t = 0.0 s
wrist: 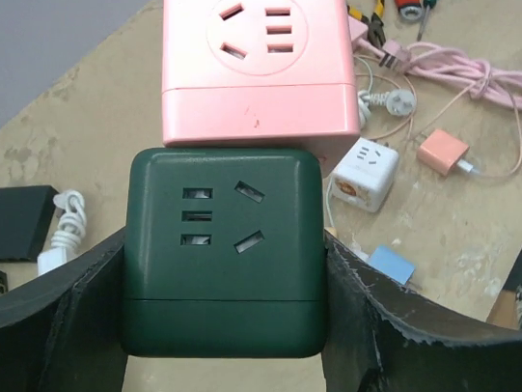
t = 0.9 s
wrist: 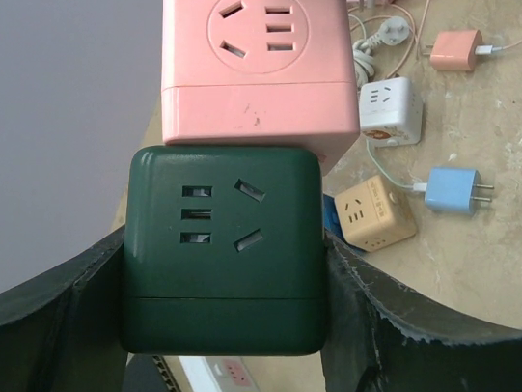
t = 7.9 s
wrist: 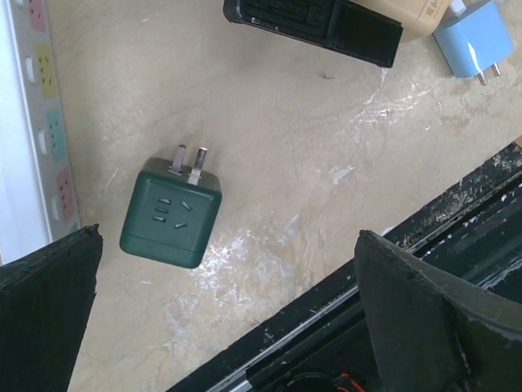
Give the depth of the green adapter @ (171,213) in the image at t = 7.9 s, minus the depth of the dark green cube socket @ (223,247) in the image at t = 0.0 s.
15.8 centimetres
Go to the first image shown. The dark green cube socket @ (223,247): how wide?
Approximately 5.4 centimetres
